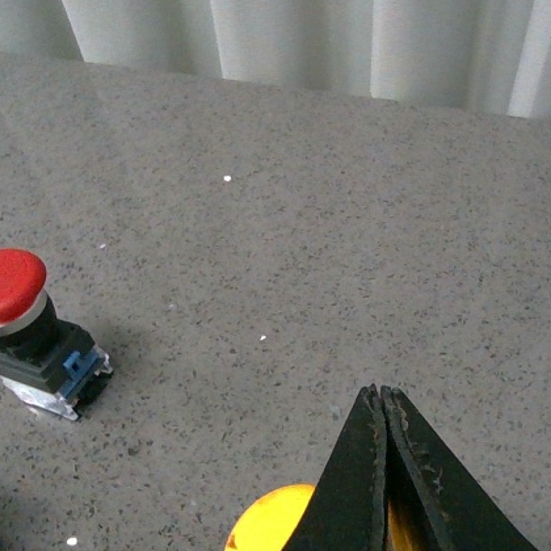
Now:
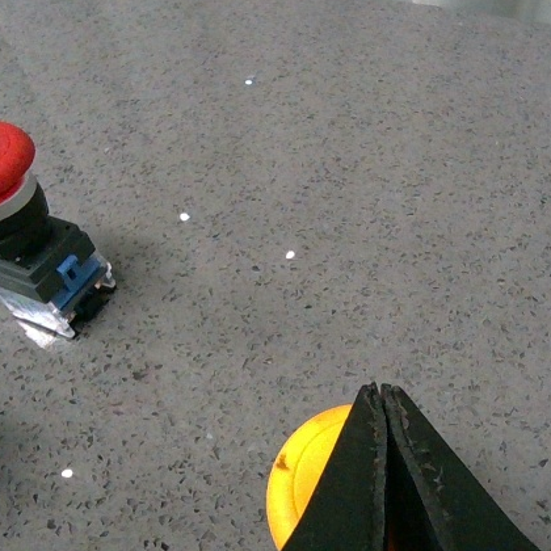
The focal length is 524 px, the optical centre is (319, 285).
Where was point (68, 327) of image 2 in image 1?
[72, 411]
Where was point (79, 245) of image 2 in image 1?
[81, 342]
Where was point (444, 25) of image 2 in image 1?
[398, 118]
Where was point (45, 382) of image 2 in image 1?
[52, 461]
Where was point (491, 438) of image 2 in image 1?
hidden
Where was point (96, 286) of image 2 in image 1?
[96, 373]
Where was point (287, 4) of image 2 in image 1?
[261, 103]
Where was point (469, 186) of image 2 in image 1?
[417, 268]
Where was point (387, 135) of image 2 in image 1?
[347, 224]
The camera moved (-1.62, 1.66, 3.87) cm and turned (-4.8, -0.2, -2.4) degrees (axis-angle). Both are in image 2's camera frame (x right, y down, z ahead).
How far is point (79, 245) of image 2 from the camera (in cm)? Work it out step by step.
Match in image 1: (81, 342)
Lens distortion: small
With the camera's turn undone = (81, 342) rotated by (4.8, 0.2, 2.4) degrees = (83, 288)
Disparity in y = 288 - 245 = 43 px
Pixels from centre = 288 - 285 = 3 px
Depth = (focal length * move down - pixels from centre * move ahead) / disparity = (524 * 1.66 - 3 * 3.87) / 43 = (869.84 - 11.61) / 43 = 858.23 / 43 = 20.0 cm
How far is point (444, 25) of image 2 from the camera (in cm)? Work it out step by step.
Match in image 1: (398, 118)
Lens distortion: small
With the camera's turn undone = (398, 118) rotated by (4.8, 0.2, 2.4) degrees = (410, 72)
Disparity in y = 72 - 25 = 47 px
Pixels from centre = 72 - 285 = -213 px
Depth = (focal length * move down - pixels from centre * move ahead) / disparity = (524 * 1.66 - (-213) * 3.87) / 47 = (869.84 - (-824.31)) / 47 = 1694.15 / 47 = 36.0 cm
